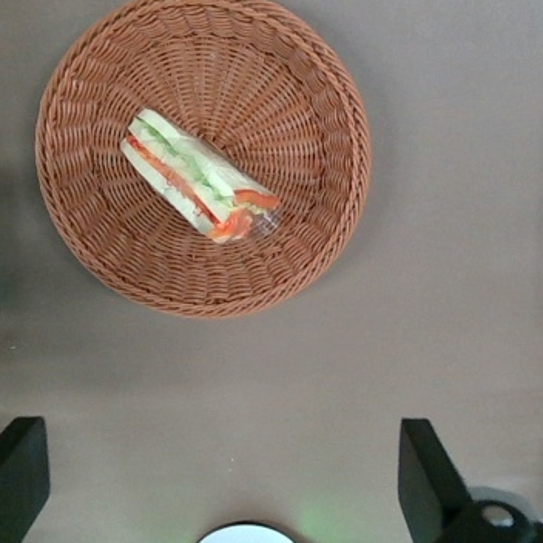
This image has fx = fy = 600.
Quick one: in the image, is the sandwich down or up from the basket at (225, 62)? Down
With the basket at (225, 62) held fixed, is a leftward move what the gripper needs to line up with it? Yes
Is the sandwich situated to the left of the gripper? Yes
